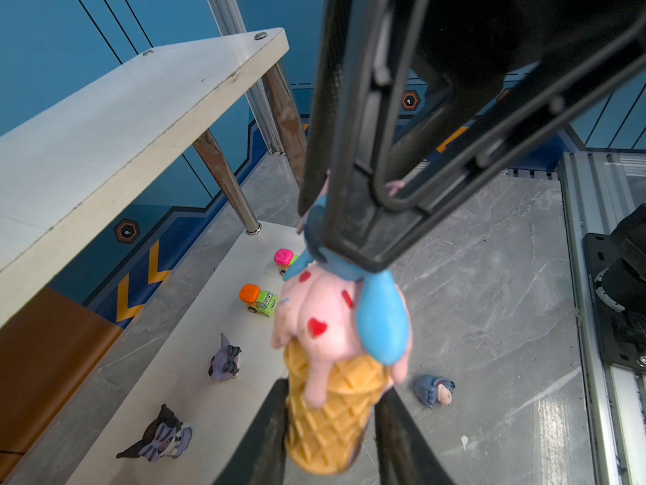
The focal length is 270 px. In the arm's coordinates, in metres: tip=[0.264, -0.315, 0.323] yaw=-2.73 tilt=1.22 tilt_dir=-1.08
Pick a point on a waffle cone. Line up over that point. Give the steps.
Waffle cone: pixel (327, 430)
Going straight down, the gripper lands at: (334, 391)
Error right in the picture ≈ 0.003 m
Error up in the picture ≈ -0.014 m
Picture right, in the arm's axes = (cos(yaw), sin(yaw)) = (cos(-2.73), sin(-2.73)) = (-0.916, -0.400)
Picture up, in the arm's axes = (-sin(yaw), cos(yaw)) = (0.400, -0.916)
Move = error right · picture right + error up · picture up = 0.003 · (-0.916, -0.400) + (-0.014) · (0.400, -0.916) = (-0.008, 0.012) m
New position = tip + move = (0.264, -0.315) + (-0.008, 0.012) = (0.256, -0.303) m
Distance to move = √((-0.008)² + 0.012²) = 0.014 m
Lined up before moving (within 0.02 m)? 0.014 < 0.02, so yes
